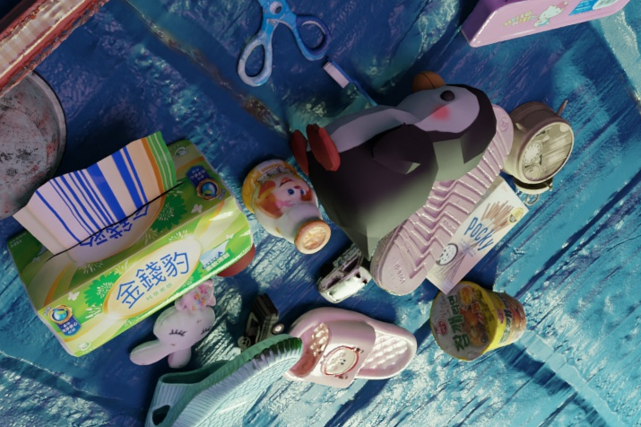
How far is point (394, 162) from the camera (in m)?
0.720
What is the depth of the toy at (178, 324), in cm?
86.0
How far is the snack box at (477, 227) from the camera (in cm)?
101.2
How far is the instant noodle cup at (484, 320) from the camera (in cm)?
107.5
